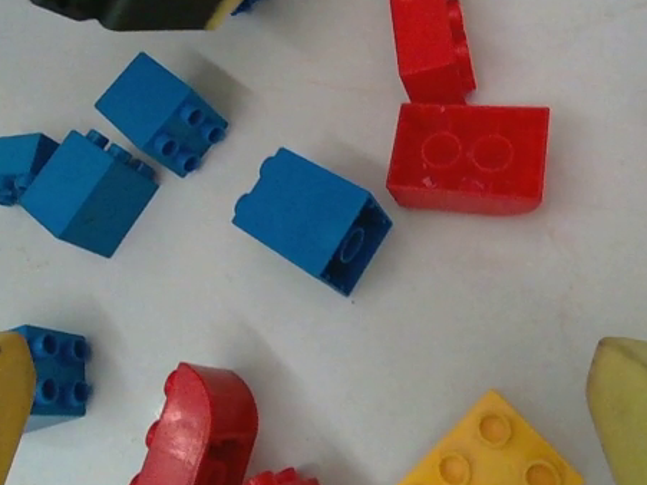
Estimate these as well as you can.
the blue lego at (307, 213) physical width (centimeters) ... 3
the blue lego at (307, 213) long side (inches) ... 2
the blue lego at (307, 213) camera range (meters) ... 0.18
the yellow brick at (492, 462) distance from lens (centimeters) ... 15
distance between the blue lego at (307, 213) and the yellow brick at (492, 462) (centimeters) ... 9
